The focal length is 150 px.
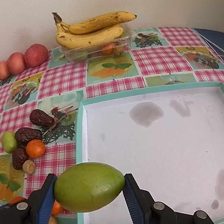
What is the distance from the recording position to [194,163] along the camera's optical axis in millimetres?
198

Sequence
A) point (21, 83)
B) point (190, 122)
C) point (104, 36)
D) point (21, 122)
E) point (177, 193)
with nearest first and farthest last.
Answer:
point (177, 193) < point (190, 122) < point (21, 122) < point (104, 36) < point (21, 83)

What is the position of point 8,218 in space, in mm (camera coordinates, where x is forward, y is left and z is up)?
(47, 49, -51)

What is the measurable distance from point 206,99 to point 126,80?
168 millimetres

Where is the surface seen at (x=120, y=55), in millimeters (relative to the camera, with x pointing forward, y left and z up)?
(370, -27, 144)

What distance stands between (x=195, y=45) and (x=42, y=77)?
1.472 ft

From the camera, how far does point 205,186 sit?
174mm

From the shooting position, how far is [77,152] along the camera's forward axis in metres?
0.210

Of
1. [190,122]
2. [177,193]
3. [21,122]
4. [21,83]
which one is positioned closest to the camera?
[177,193]

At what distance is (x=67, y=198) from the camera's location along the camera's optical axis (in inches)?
3.28

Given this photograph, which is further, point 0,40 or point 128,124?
point 0,40

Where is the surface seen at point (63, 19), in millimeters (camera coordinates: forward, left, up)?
(406, 139, 304)

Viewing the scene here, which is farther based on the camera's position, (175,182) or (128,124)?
(128,124)

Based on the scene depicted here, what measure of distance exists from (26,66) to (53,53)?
4.25 inches

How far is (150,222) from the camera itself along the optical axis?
6.1 centimetres

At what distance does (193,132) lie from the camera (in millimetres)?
226

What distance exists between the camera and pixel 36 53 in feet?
1.294

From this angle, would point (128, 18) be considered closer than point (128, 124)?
No

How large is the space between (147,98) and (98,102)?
0.289 ft

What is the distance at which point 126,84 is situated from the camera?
0.303 meters

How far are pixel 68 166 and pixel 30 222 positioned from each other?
182 mm

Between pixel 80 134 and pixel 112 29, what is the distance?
266mm

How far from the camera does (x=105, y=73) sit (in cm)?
33.1
